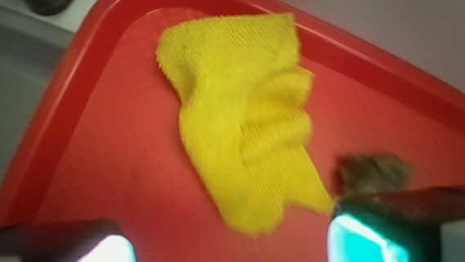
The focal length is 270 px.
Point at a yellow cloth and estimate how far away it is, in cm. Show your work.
Location: (244, 116)
Edge pixels: (219, 16), (281, 220)
Apparent span = √((281 − 219)² + (220 − 16)²) = 213 px
Actual span ≈ 11.2 cm
Distance from the camera = focal length × actual span ÷ apparent span = 270 × 11.2 ÷ 213 = 14.2 cm
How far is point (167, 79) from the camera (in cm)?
15.6
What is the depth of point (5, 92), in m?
0.149
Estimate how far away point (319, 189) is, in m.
0.153
